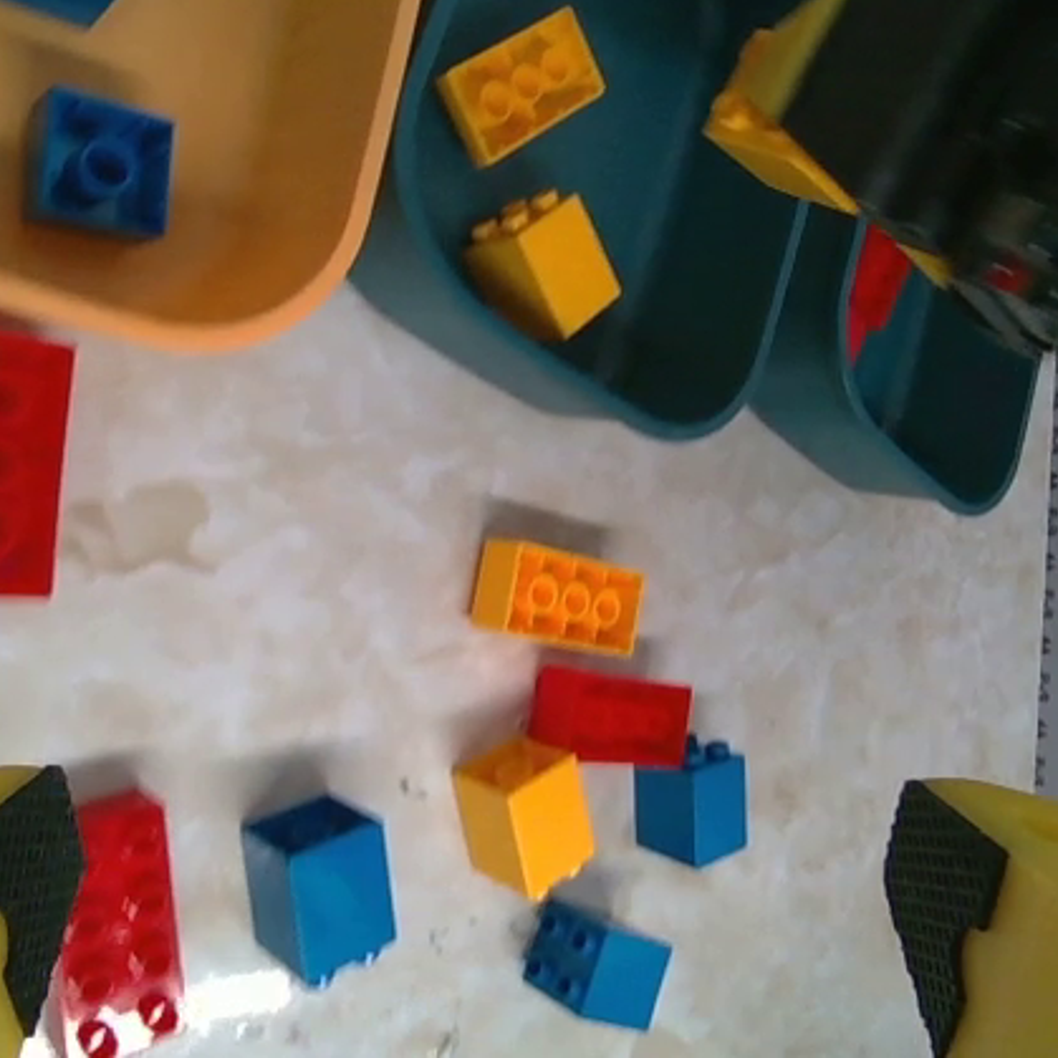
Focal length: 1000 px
Prompt: Starting at the blue brick at (685, 806) and applying the offset to the blue lego at (316, 857) twice, on which side of the blue lego at (316, 857) do you land, left or right?
Response: left

Prompt: Does a tool sliding straight from the blue lego at (316, 857) to the yellow lego at (534, 79) move toward the image's left edge?
Response: no

